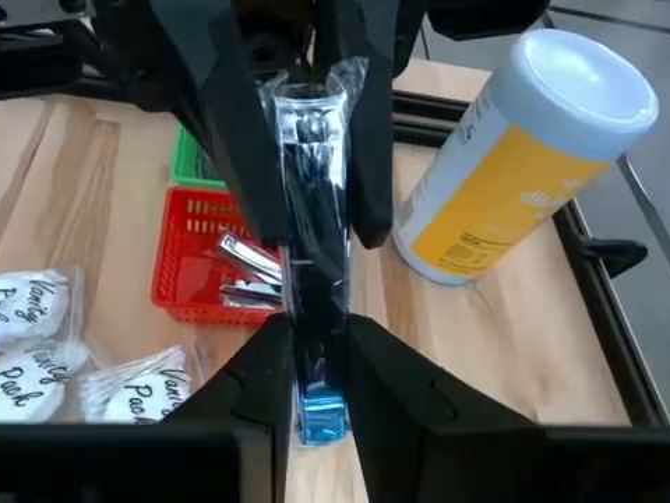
To move the yellow cylinder at (519, 155) to the centre of the picture, should it be slid left or right? -> Left.
To slide the red tray at (207, 259) toward the centre of the photo, which side of it should you push on, right or left? -> Left.
If the red tray at (207, 259) were pushed directly toward the centre of the photo, which way would it move in the image, left or right? -> Right.
If this photo were rotated a quarter turn anticlockwise, which part would the yellow cylinder at (519, 155) end up in, top or bottom? -> Top.
